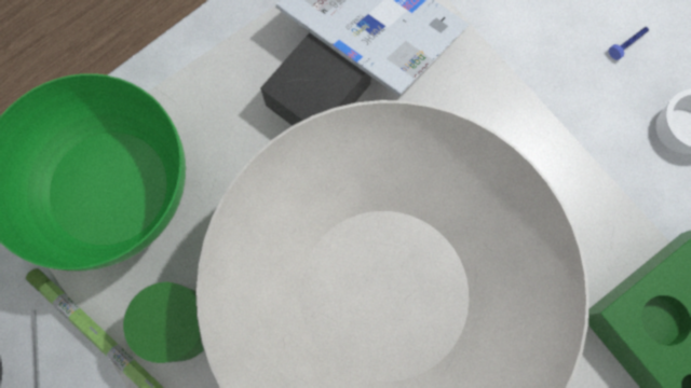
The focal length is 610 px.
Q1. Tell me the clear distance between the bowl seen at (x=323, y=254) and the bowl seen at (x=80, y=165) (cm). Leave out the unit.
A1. 3.9

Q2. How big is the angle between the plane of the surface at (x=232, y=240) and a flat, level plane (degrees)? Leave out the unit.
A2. 59

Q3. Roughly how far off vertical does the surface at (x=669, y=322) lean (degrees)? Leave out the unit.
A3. 90

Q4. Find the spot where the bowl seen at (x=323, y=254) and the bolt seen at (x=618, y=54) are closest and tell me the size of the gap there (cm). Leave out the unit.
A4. 15.3

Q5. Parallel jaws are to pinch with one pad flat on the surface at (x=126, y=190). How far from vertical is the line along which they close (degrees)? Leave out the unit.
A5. 0

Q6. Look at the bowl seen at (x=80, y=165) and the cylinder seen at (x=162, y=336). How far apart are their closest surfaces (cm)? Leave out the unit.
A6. 2.2

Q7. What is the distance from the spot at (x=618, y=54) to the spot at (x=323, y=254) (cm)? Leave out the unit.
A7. 26.5

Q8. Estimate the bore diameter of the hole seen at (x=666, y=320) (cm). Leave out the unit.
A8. 3.1

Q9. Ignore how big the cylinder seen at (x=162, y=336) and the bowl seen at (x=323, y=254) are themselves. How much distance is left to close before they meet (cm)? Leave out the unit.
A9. 2.1

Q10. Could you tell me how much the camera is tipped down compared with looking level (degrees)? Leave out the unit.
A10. 76

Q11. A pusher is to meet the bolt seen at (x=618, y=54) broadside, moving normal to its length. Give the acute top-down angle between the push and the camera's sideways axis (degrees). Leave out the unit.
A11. 52

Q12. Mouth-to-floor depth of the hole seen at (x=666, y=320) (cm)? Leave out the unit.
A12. 1.3

